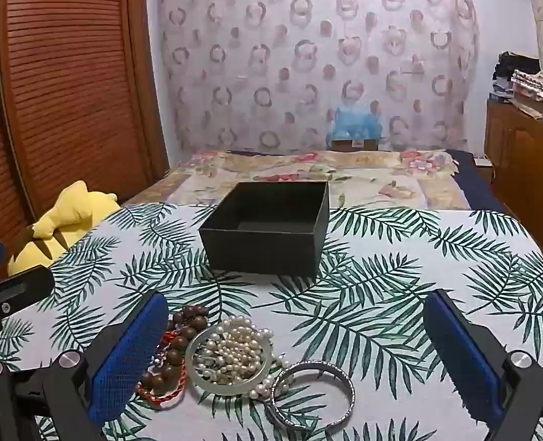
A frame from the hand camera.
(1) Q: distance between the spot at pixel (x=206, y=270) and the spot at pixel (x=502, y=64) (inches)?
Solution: 87.3 in
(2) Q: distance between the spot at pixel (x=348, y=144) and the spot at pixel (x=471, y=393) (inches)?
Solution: 79.4 in
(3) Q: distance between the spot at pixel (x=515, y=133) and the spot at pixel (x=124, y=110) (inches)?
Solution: 83.4 in
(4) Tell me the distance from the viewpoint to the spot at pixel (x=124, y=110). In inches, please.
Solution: Roughly 49.9 in from the viewpoint.
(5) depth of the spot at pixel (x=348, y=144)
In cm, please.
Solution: Somewhere near 195.5 cm.
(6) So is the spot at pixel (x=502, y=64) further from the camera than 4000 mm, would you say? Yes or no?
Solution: no
